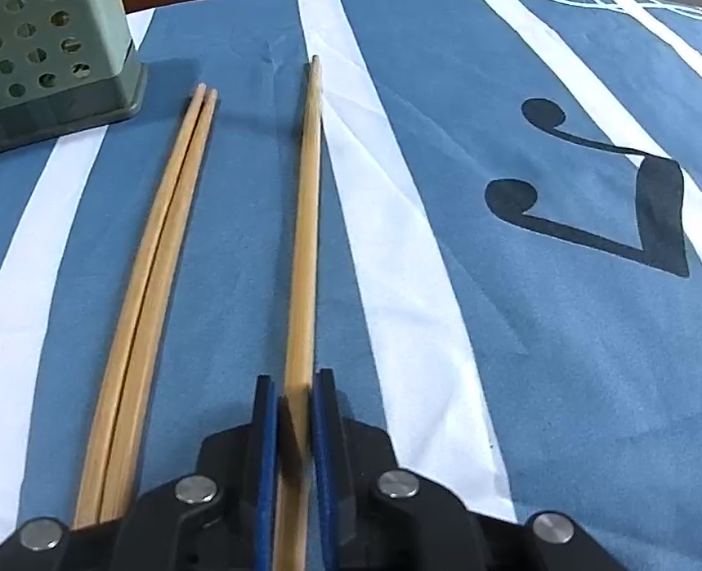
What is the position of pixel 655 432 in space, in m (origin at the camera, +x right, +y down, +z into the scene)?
(0.090, 0.043, 0.123)

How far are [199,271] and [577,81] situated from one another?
8.64 inches

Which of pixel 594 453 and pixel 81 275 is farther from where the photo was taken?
pixel 81 275

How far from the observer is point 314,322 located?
14.7 cm

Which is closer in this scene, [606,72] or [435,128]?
[435,128]

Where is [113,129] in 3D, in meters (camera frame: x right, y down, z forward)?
(-0.114, -0.076, 0.216)

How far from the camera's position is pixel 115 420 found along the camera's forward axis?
123 millimetres

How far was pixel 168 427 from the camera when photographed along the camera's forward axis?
0.418 ft

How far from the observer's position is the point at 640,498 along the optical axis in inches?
4.40

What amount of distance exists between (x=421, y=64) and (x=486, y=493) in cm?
21.0

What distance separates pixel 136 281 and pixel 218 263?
0.093 feet

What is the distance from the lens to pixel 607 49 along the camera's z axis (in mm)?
268

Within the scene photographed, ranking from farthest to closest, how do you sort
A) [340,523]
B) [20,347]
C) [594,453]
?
1. [20,347]
2. [594,453]
3. [340,523]

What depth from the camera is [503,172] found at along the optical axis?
0.189 metres

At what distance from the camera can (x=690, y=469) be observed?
115mm

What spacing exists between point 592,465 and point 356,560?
0.084 meters

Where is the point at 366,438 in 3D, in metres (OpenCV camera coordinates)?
(0.003, 0.030, 0.095)

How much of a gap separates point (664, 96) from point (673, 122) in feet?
0.100

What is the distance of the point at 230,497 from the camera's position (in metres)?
0.076

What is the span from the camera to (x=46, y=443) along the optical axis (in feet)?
0.399

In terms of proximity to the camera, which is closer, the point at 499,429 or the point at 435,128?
the point at 499,429

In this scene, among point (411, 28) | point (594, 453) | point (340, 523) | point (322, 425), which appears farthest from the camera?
point (411, 28)

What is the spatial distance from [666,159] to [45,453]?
0.889 feet
